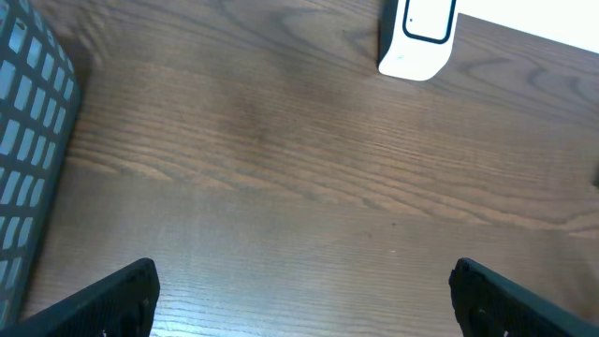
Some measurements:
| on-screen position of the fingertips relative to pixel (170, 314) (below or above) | above |
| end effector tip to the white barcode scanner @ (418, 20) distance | 41.3 cm |
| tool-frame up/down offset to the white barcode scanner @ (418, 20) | up: 7.3 cm |
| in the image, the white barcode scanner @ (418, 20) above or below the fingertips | above |
